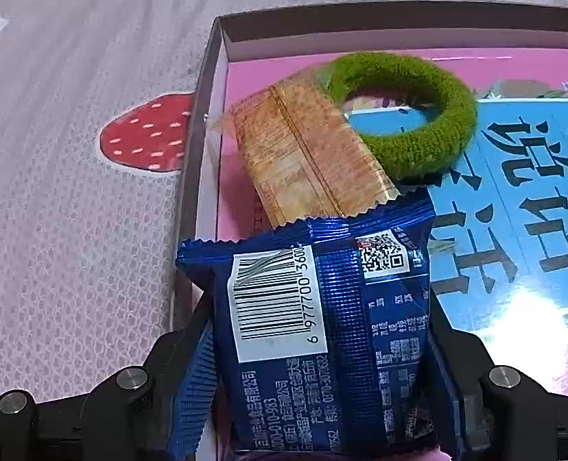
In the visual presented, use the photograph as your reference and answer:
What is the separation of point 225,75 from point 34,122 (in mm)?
116

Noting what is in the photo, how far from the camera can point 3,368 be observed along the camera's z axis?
0.13 meters

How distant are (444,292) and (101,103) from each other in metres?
0.20

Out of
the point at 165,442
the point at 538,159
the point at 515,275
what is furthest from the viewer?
the point at 538,159

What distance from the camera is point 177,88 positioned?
212 millimetres

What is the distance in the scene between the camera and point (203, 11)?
0.816 feet

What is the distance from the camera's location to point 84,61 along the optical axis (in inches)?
9.25

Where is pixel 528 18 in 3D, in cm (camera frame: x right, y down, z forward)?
(14.5, -12.4, 19.9)

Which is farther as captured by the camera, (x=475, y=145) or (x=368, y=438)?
(x=475, y=145)

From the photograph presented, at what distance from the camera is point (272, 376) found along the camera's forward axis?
0.09 metres

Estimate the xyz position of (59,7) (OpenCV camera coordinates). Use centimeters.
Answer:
(-19.7, -18.2, 28.7)

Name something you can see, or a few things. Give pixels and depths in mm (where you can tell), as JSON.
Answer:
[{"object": "green hair ring", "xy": [401, 111]}, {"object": "orange cracker pack", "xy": [304, 149], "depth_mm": 138}, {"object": "shallow box", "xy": [398, 22], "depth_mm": 206}, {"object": "purple strawberry-print bedspread", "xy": [54, 163], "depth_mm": 189}, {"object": "blue snack packet", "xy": [322, 327], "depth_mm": 95}]

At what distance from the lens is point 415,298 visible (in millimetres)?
94

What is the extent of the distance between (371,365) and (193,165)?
0.320 ft

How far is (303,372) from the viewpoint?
0.09 metres

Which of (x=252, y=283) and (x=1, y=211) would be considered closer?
(x=252, y=283)

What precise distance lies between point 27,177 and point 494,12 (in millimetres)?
271

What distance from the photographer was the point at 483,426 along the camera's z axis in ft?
0.22
